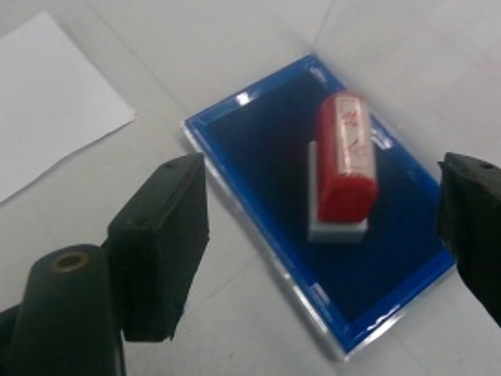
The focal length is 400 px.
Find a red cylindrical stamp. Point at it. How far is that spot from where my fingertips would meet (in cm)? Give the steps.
Where the fingertips would meet: at (318, 182), depth ≈ 11.2 cm
Red cylindrical stamp: at (345, 151), depth ≈ 14.4 cm
Ahead = object depth − fingertip depth = 14.4 − 11.2 = 3.2 cm
Right of the fingertips ≈ 1.2 cm
Down from the fingertips ≈ -0.9 cm
Distance = √(ahead² + right² + down²) = √(3.2² + 1.2² + (-0.9)²) = 3.5 cm
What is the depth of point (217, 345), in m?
0.169
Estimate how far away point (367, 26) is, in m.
0.235
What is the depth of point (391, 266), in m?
0.171
